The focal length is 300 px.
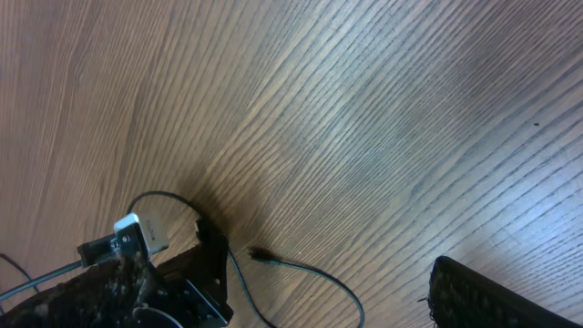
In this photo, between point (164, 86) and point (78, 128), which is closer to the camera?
point (164, 86)

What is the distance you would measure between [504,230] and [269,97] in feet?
0.78

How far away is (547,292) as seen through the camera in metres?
0.25

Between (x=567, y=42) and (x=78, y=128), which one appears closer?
(x=567, y=42)

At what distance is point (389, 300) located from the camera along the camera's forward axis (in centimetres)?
31.1

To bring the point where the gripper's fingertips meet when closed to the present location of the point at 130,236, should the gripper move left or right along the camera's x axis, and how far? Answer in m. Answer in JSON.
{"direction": "left", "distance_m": 0.140}

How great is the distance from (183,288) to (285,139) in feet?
0.54

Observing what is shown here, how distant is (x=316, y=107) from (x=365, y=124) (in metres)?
0.05

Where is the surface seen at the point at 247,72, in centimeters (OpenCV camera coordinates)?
(-4.0, -8.7, 28.3)

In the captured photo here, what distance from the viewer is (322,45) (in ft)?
0.82

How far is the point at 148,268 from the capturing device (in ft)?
0.85

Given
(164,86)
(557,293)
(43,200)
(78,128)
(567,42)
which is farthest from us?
(43,200)

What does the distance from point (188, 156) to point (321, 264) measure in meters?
0.20

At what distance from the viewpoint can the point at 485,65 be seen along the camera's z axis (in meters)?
0.21

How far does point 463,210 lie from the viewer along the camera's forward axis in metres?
0.25

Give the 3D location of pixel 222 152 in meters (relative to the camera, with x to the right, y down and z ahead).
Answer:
(-0.072, -0.011, 0.324)

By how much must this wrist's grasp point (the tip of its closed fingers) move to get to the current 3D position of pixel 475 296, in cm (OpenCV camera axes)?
(4.7, -0.1, -2.1)

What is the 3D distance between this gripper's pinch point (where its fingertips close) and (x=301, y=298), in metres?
0.29

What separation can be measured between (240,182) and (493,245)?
0.816 ft

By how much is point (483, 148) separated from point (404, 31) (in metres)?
0.11

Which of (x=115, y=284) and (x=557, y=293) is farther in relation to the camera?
(x=557, y=293)

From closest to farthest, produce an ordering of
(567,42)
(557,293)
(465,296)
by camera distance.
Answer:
(465,296)
(567,42)
(557,293)

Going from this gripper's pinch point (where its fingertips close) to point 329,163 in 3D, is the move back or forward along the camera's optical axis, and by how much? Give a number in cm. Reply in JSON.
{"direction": "forward", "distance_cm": 18.9}

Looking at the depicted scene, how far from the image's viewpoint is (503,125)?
222 mm

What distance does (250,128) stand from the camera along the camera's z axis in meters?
0.30

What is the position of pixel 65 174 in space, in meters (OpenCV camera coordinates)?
(-0.339, 0.018, 0.443)

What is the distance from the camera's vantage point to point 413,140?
24.9 cm
